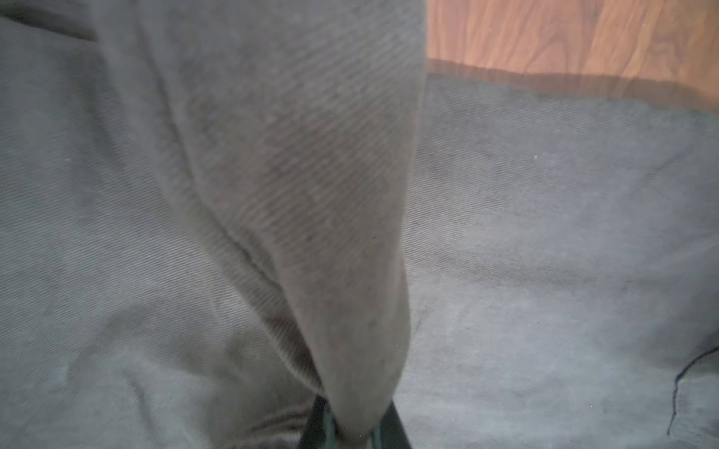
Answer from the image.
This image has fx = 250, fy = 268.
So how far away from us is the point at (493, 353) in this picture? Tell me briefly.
That's 15.8 centimetres.

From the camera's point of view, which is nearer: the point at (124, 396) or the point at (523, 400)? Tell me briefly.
I'd say the point at (124, 396).

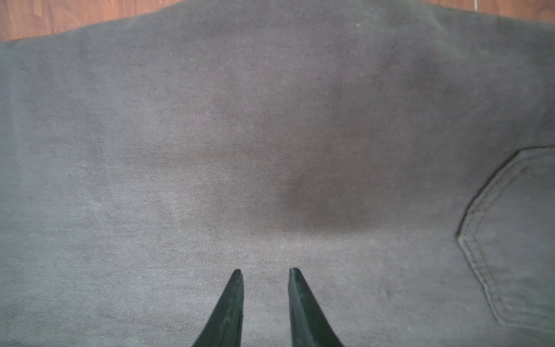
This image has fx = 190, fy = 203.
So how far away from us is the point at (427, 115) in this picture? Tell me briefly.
That's 13.1 centimetres.

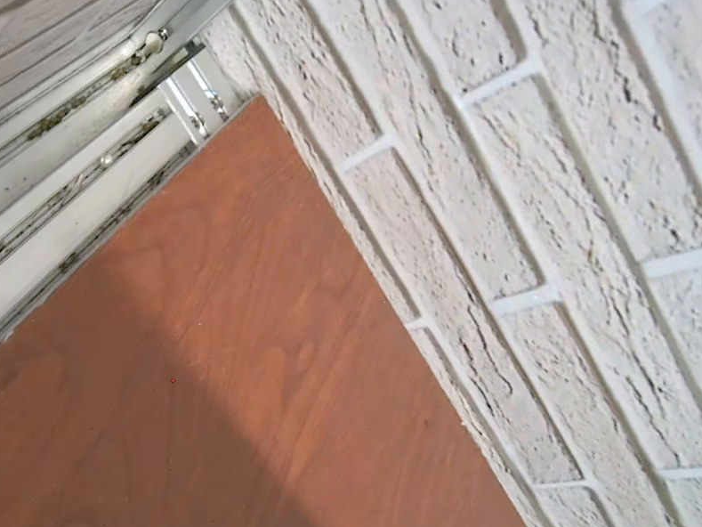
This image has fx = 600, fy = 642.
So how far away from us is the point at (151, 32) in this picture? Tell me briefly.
That's 41.3 centimetres.

